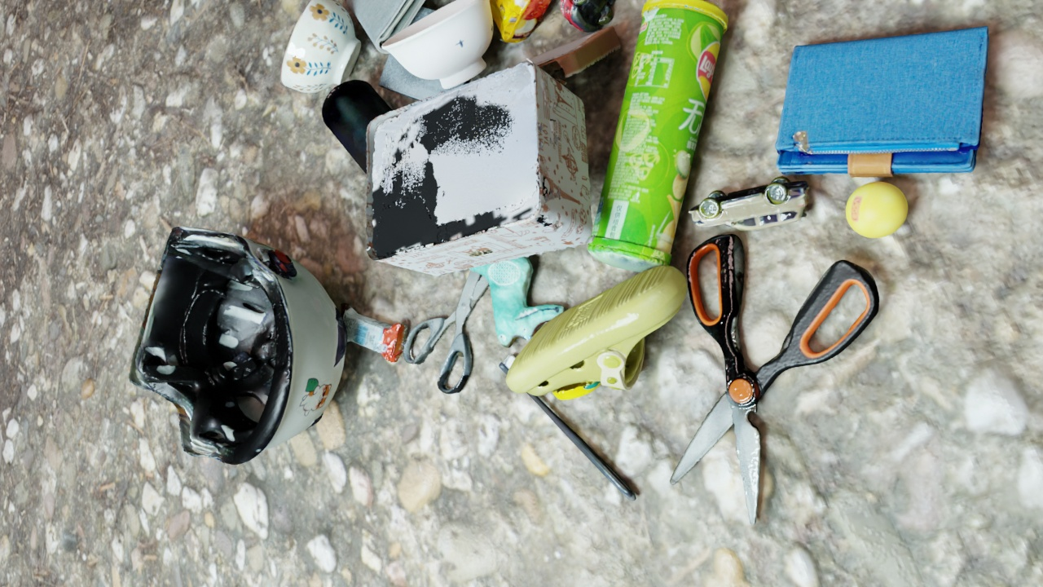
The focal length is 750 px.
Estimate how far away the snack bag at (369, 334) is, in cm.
81.0
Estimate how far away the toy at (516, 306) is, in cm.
70.6
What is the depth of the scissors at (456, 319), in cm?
75.2
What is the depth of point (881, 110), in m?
0.525
